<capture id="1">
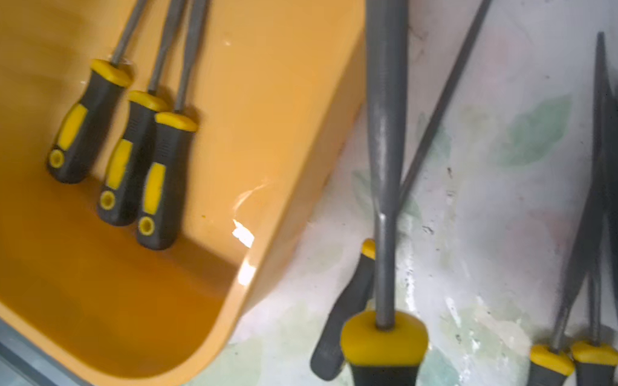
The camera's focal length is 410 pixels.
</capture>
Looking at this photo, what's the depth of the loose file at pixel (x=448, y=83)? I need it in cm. 16.4
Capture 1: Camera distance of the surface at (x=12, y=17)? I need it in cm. 19.5
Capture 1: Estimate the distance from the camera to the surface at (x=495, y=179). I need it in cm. 16.0
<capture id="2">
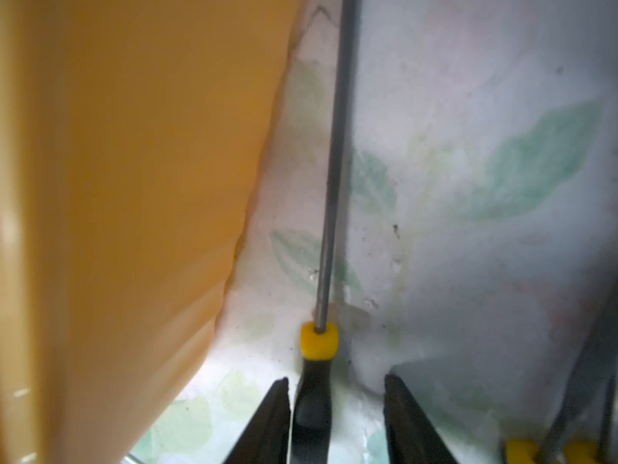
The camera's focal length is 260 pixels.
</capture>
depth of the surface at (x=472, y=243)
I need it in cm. 7.2
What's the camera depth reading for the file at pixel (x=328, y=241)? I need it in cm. 8.6
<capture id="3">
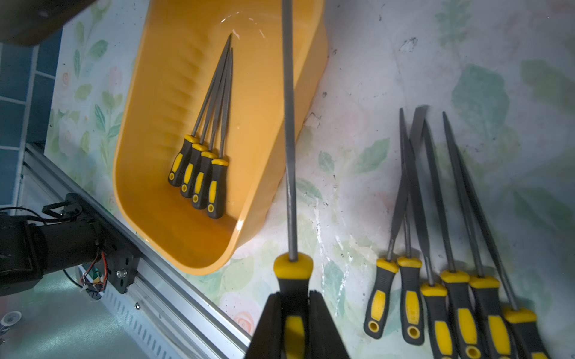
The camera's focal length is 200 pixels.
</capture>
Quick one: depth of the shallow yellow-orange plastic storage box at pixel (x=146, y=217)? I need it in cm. 20.3
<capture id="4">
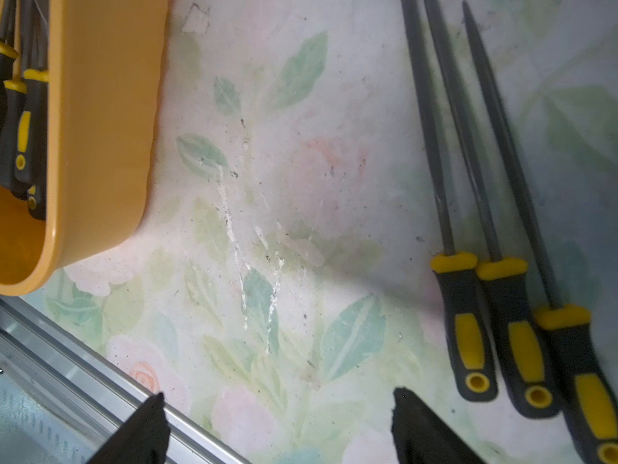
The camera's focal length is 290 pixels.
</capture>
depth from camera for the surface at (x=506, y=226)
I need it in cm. 13.4
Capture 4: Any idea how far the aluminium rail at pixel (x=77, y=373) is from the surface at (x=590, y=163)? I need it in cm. 33.9
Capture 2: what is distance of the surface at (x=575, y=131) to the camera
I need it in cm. 5.9
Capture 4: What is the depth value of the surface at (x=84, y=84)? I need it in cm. 10.3
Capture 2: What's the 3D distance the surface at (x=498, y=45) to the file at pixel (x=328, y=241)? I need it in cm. 6.5
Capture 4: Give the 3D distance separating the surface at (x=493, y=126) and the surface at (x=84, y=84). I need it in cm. 16.1
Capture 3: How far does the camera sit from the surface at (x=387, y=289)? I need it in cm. 16.3
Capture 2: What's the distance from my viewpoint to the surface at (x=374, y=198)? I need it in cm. 7.8
